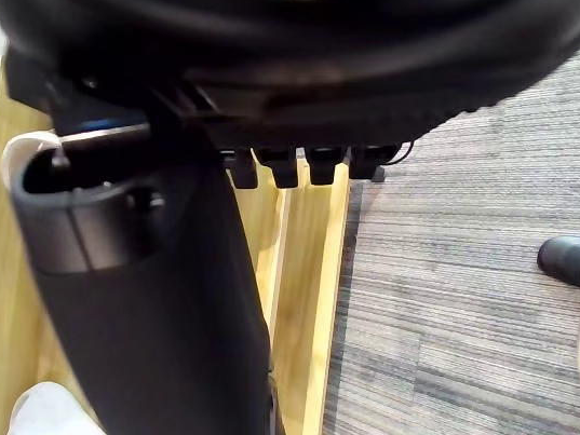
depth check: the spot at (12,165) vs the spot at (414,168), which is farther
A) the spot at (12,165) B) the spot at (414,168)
B) the spot at (414,168)
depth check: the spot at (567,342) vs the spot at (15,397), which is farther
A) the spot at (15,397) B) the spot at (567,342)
B) the spot at (567,342)
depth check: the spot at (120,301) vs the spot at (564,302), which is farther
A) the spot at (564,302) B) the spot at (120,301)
A) the spot at (564,302)
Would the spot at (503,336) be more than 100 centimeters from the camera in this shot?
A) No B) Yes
A) No
